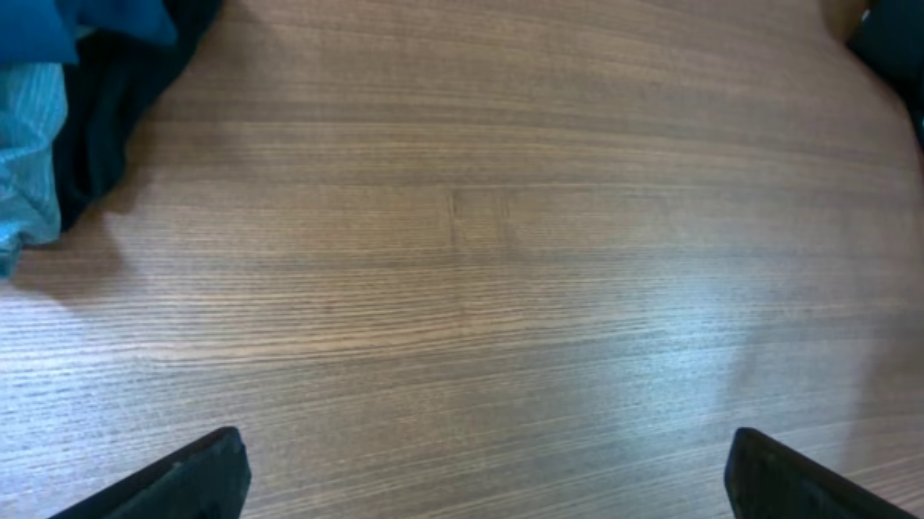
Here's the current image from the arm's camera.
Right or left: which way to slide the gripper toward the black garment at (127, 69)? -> left
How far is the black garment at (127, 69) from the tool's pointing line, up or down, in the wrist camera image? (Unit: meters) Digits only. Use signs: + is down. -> -0.058
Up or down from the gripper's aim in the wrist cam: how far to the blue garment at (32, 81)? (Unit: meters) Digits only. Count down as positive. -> -0.056
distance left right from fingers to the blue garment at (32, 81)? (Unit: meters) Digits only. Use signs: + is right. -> -0.183
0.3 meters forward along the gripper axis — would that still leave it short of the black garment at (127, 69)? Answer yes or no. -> no
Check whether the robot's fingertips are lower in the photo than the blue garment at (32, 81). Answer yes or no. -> yes
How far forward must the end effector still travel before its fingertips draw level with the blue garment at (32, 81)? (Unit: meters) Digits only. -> 0.141
